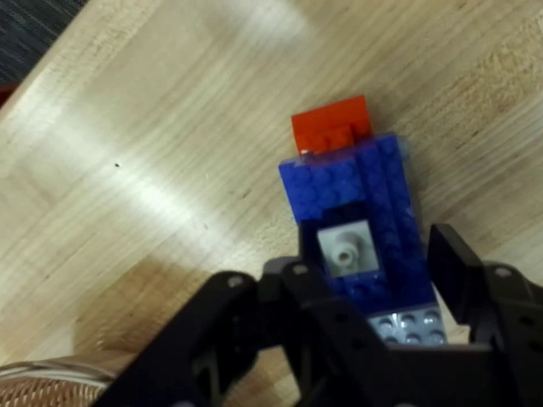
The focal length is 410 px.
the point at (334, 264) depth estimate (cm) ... 15.0
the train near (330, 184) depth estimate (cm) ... 15.5
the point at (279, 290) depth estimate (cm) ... 12.2
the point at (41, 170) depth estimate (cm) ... 22.5
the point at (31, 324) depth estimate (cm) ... 26.3
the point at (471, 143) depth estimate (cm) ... 17.7
